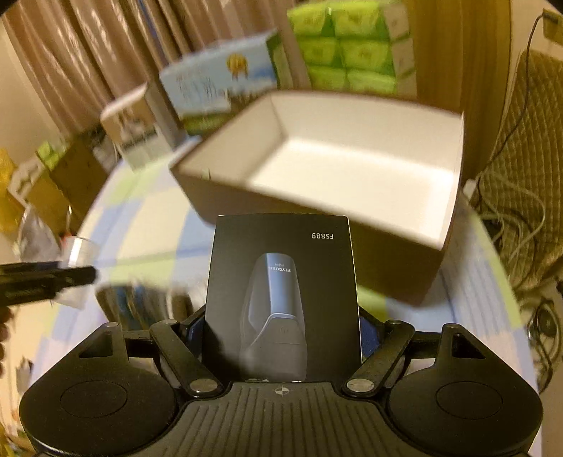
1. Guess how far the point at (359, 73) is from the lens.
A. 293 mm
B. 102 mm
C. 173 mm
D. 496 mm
D.
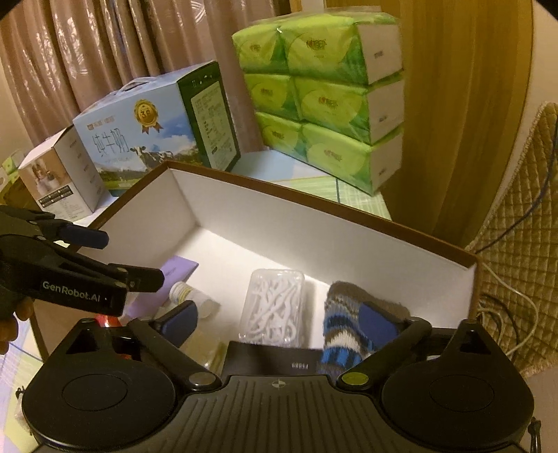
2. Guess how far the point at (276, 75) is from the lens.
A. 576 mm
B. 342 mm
B.
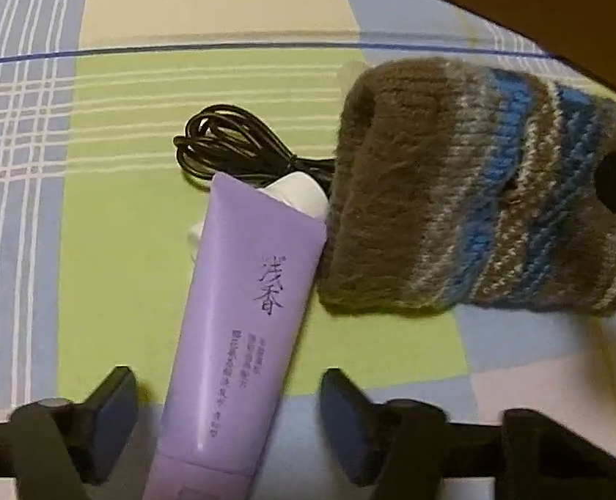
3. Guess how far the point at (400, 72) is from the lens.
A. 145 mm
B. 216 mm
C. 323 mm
A.
